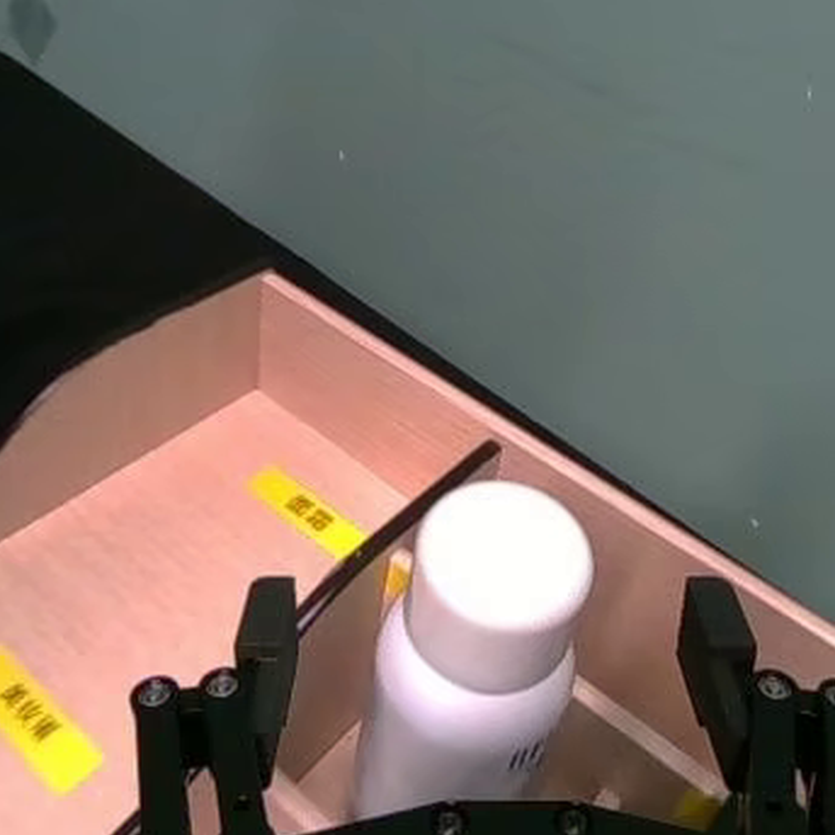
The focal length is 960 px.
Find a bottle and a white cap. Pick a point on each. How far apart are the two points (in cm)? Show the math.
Bottle: at (476, 656), depth ≈ 18.1 cm
White cap: at (503, 559), depth ≈ 18.4 cm
Offset across the image ≈ 1.8 cm
Depth offset = 18.4 - 18.1 = 0.3 cm
Straight-line distance = √(offset across the image² + depth offset²) = √(1.8² + 0.3²) = 1.8 cm
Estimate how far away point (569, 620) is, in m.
0.180
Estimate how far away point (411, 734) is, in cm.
19.7
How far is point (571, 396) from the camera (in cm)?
49.8
